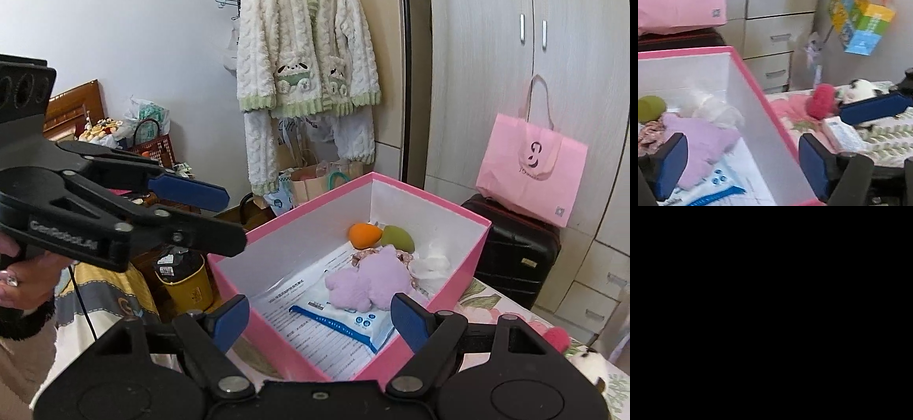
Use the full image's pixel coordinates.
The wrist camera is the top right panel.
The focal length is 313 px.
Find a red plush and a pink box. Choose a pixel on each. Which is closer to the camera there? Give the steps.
Red plush: pixel (824, 100), depth ~ 49.3 cm
Pink box: pixel (780, 131), depth ~ 33.2 cm
Comparison: 33.2 < 49.3
Answer: pink box
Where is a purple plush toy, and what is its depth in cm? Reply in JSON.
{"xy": [705, 150], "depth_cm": 36.3}
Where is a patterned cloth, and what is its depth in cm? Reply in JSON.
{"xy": [648, 135], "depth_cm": 38.7}
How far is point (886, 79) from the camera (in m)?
0.979
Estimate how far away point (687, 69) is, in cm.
46.3
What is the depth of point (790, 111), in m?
0.523
